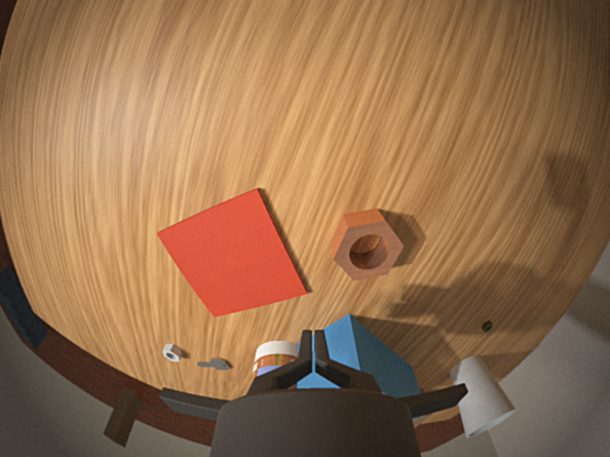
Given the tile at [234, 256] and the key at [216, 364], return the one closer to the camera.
the tile
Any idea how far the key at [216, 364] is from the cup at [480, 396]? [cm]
30 cm
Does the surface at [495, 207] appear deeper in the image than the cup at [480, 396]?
nope
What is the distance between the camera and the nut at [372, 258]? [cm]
16 cm
